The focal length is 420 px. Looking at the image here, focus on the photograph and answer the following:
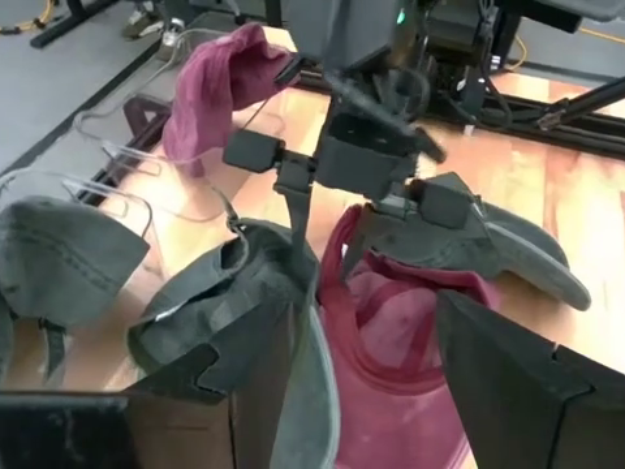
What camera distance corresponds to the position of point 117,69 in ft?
8.084

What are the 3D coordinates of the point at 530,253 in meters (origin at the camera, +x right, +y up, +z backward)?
(0.203, -0.018, -0.389)

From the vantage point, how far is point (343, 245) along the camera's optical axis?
0.465 meters

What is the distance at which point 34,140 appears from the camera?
201.8 centimetres

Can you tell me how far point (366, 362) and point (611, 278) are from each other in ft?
0.983

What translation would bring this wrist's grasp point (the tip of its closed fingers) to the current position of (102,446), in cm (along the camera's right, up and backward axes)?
(-3.0, 0.1, 7.2)

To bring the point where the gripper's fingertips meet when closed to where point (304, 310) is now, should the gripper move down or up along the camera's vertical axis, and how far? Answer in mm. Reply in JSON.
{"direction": "down", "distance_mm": 53}

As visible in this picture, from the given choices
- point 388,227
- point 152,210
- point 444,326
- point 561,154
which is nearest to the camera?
point 444,326

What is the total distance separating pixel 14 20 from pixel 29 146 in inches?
58.96

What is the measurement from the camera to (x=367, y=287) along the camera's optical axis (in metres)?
0.430

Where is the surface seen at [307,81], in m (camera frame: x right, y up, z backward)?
(-0.007, 0.251, -0.696)

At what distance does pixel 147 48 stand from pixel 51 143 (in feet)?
3.225

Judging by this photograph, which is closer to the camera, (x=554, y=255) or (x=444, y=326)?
(x=444, y=326)

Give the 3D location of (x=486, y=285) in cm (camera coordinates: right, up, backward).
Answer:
(17.4, -5.2, -42.0)

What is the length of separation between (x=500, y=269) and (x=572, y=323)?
0.338 ft

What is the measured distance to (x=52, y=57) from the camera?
253.9 centimetres

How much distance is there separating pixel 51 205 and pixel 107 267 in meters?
0.063

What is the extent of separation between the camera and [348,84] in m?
0.269

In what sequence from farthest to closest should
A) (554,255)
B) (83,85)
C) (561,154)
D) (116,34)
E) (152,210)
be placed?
(116,34), (83,85), (561,154), (152,210), (554,255)

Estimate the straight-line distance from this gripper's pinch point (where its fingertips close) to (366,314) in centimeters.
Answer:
31.8

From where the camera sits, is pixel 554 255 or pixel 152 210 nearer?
pixel 554 255

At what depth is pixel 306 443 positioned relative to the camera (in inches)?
13.46

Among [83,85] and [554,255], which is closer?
[554,255]

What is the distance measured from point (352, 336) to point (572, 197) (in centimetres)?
36.3

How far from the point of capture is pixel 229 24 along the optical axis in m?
2.801

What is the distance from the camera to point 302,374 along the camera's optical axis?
1.242ft

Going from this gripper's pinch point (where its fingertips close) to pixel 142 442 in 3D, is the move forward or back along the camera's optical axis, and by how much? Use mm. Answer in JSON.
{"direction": "back", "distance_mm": 67}
